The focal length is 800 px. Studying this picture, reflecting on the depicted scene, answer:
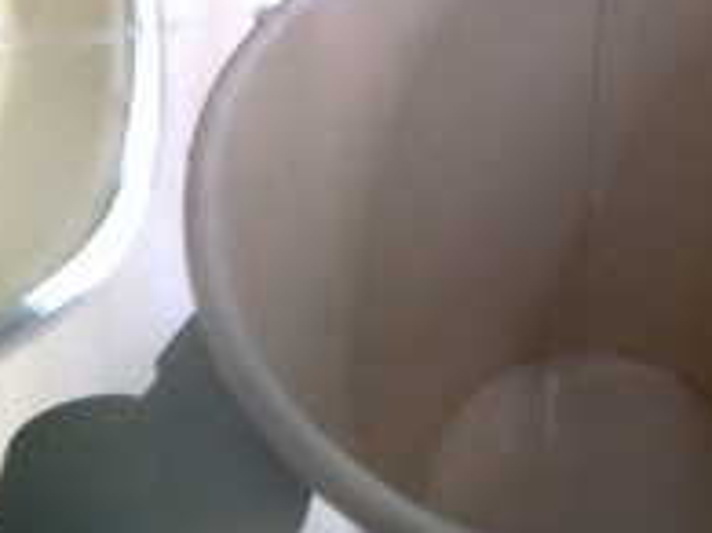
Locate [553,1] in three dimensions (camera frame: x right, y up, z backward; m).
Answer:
(0.024, 0.033, -0.094)

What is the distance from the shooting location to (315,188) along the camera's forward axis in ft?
0.293

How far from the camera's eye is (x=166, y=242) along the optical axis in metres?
0.325

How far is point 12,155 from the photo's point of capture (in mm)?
146

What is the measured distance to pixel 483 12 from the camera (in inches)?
3.67

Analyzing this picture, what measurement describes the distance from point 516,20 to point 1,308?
85 millimetres

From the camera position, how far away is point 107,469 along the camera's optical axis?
0.067 m

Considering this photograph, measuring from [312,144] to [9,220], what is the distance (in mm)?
72

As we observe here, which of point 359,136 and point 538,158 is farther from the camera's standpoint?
point 538,158

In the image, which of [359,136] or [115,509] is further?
[359,136]

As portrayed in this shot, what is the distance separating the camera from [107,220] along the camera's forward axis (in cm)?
14.0

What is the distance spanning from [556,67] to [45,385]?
0.757 ft

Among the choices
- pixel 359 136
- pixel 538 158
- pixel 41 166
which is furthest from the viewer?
pixel 41 166

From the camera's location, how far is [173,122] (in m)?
0.324

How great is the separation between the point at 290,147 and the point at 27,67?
0.086m

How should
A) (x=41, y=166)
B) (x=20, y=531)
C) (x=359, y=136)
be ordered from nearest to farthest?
1. (x=20, y=531)
2. (x=359, y=136)
3. (x=41, y=166)

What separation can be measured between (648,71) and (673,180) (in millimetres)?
22

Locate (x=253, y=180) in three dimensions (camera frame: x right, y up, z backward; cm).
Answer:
(-0.9, 0.8, -7.8)

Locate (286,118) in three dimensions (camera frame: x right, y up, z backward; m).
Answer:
(-0.007, 0.015, -0.083)

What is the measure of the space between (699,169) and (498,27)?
0.040 meters

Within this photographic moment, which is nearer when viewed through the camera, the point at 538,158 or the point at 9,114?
the point at 538,158

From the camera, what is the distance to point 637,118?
0.110 metres

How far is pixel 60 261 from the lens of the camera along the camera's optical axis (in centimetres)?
13.6
